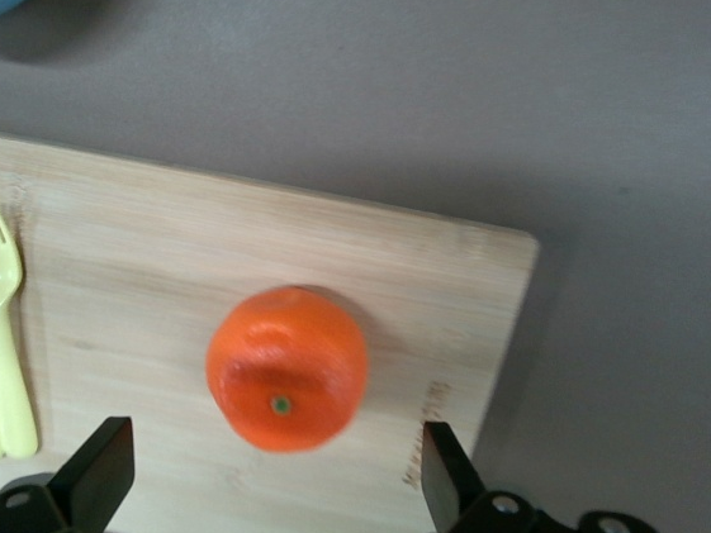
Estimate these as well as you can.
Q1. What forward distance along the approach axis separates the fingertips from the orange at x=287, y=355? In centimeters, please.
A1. Approximately 4.4 cm

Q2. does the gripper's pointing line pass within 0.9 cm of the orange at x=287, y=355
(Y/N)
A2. N

